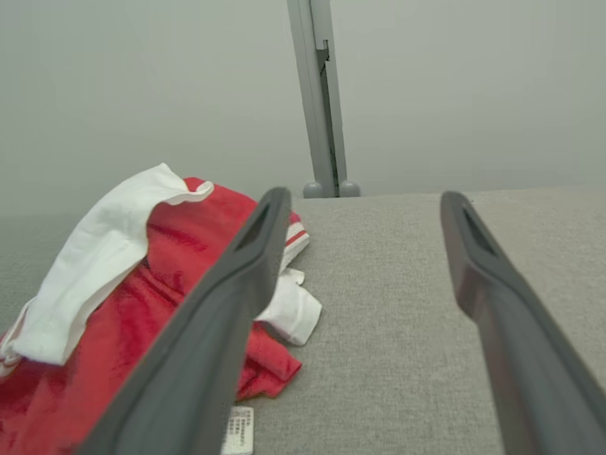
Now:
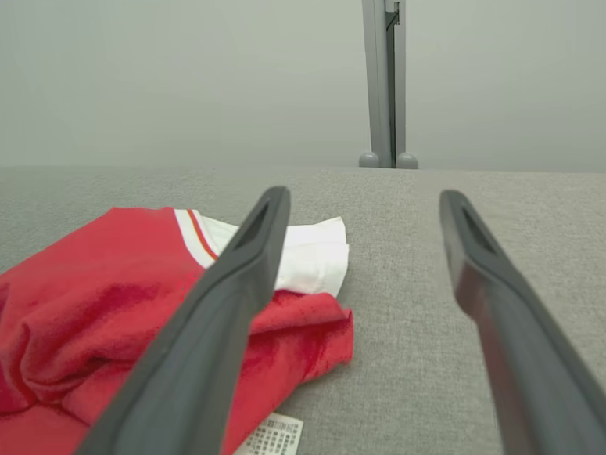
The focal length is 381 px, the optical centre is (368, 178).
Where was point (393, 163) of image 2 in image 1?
[336, 191]
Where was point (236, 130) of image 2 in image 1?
[177, 168]
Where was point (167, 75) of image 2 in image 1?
[103, 118]
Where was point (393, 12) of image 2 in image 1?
[323, 50]
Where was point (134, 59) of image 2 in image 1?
[67, 103]
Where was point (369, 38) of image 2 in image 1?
[302, 74]
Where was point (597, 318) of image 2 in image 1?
hidden
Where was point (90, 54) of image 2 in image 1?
[20, 101]
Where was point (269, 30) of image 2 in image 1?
[204, 70]
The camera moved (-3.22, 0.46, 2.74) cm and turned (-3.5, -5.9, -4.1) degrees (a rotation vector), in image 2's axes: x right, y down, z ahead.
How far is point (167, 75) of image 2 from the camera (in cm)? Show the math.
In image 1: (103, 118)
Lens distortion: small
With the camera's turn undone = (103, 118) rotated by (3.5, 5.9, 4.1) degrees = (160, 82)
Parallax in x = 160 - 167 = -7 px, too small to triangulate
Depth by eye: about 71.1 cm
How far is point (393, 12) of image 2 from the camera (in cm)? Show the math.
In image 1: (323, 50)
Lens distortion: small
With the camera's turn undone = (323, 50) rotated by (3.5, 5.9, 4.1) degrees = (372, 23)
Parallax in x = 372 - 393 = -21 px
Pixels from centre = 372 - 368 = 4 px
Depth = (focal length * move right - pixels from centre * move ahead) / parallax = (381 * (-3.22) - 4 * 2.74) / (-21) = (-1226.82 - 10.96) / (-21) = -1237.78 / (-21) = 58.9 cm
